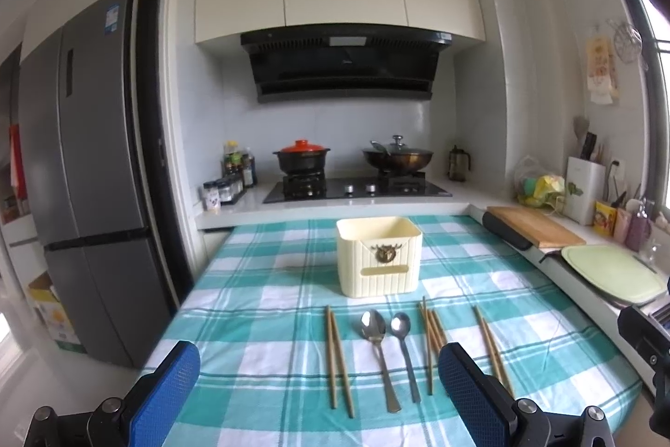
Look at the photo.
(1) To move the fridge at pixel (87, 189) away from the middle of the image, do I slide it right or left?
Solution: left
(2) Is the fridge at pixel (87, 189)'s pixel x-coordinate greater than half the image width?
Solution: no
